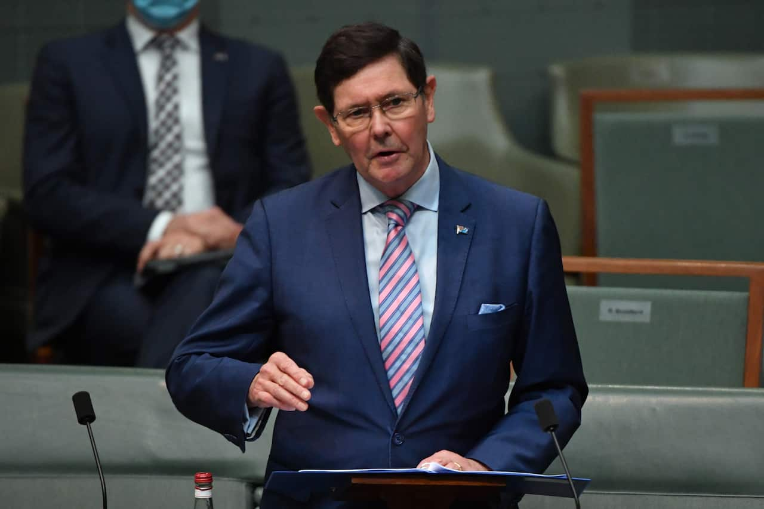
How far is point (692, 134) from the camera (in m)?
13.88
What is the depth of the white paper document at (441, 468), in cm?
1214.5
